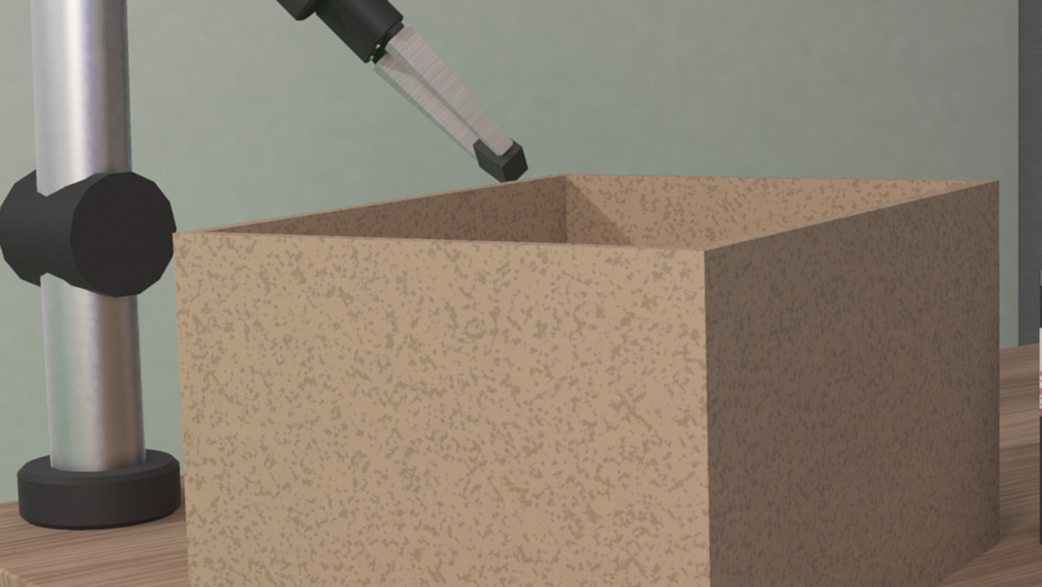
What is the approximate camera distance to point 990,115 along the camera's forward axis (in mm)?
5063

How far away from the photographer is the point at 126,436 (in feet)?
4.90

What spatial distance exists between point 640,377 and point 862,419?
192 millimetres

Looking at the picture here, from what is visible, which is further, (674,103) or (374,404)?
(674,103)

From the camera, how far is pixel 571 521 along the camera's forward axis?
1.05 meters

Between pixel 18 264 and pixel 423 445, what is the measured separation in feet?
1.67

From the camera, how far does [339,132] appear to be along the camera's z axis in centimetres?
419.6

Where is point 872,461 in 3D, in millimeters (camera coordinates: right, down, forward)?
(184, 88, 1183)

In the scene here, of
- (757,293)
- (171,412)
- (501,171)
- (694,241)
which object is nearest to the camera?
(757,293)

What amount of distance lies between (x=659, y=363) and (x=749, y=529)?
0.10m

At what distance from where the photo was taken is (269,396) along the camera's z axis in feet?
3.71

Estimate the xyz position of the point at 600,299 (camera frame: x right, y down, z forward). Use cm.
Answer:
(3.6, 0.3, 102.9)

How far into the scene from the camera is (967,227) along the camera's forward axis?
1296 millimetres

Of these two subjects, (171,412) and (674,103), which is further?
(674,103)

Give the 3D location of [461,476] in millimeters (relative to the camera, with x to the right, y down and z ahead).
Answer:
(-29, 87, 1079)

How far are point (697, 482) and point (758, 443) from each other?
0.06 meters

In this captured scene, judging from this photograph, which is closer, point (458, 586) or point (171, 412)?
point (458, 586)

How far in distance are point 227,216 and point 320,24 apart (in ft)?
1.30

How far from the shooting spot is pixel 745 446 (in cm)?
104.5

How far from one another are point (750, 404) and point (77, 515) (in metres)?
0.58

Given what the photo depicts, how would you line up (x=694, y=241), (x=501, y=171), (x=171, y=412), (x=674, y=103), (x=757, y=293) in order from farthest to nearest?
(x=674, y=103), (x=171, y=412), (x=501, y=171), (x=694, y=241), (x=757, y=293)

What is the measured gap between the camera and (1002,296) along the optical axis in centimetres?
513.5

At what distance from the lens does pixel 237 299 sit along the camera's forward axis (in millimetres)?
1135
